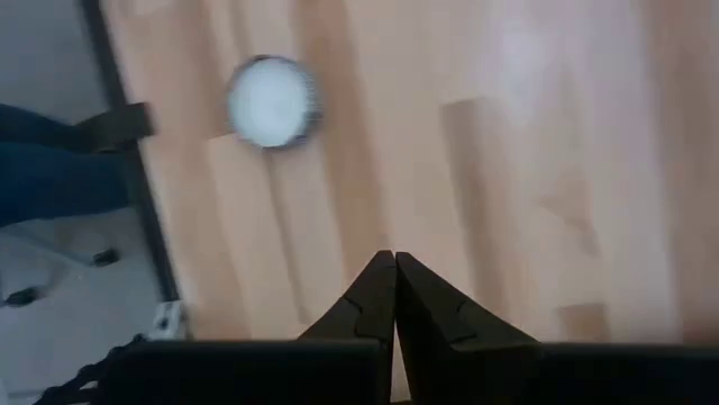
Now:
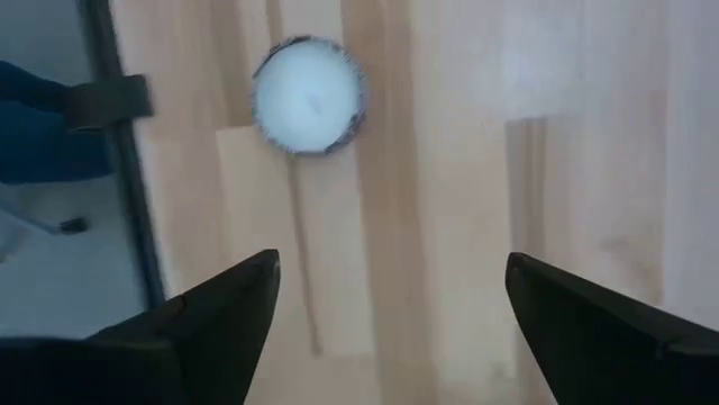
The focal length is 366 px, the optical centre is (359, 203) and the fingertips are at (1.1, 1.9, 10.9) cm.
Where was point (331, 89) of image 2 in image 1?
[287, 94]
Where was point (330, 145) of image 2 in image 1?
[292, 139]
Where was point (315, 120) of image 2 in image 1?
[277, 121]
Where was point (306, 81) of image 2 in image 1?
[267, 90]
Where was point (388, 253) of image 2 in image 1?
[355, 226]
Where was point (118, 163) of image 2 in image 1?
[132, 184]
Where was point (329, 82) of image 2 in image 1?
[285, 89]
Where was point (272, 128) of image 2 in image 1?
[245, 131]
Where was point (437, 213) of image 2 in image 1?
[392, 187]
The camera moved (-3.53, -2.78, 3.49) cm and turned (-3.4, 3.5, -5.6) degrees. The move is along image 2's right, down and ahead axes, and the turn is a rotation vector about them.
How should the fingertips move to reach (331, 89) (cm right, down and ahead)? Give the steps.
Match in image 1: (287, 94)
Lens distortion: small
Without the rotation = (287, 94) rotated by (3.4, -3.5, 5.6) degrees = (274, 60)
Parallax in x = 274 − 331 = -57 px
Pixels from centre = 274 − 359 = -85 px
Depth = (focal length × move right − pixels from centre × move ahead) ÷ parallax = (366 × (-3.53) − (-85) × 3.49) ÷ (-57) = (-1291.98 − (-296.65)) ÷ (-57) = -995.33 ÷ (-57) = 17.5 cm
Right of the camera = (x − centre x) × depth ÷ focal length = (331 − 359) × 17.5 ÷ 366 = -1.3 cm
Down from the camera = (y − centre y) × depth ÷ focal length = (89 − 203) × 17.5 ÷ 366 = -5.5 cm
Offset = (right, down, depth) − fingertips = (-1.3, -5.5, 17.5) − (1.1, 1.9, 10.9) = (-2.4, -7.4, 6.6) cm
Between the fingers? no
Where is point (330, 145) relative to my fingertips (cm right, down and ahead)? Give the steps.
Match in image 1: (292, 139)
Lens distortion: small
Without the rotation = (292, 139) rotated by (3.4, -3.5, 5.6) degrees = (275, 108)
Parallax in x = 275 − 330 = -55 px
Pixels from centre = 275 − 359 = -84 px
Depth = (focal length × move right − pixels from centre × move ahead) ÷ parallax = (366 × (-3.53) − (-84) × 3.49) ÷ (-55) = (-1291.98 − (-293.16)) ÷ (-55) = -998.82 ÷ (-55) = 18.2 cm
Right of the camera = (x − centre x) × depth ÷ focal length = (330 − 359) × 18.2 ÷ 366 = -1.4 cm
Down from the camera = (y − centre y) × depth ÷ focal length = (145 − 203) × 18.2 ÷ 366 = -2.9 cm
Offset = (right, down, depth) − fingertips = (-1.4, -2.9, 18.2) − (1.1, 1.9, 10.9) = (-2.5, -4.8, 7.3) cm
Between the fingers? no
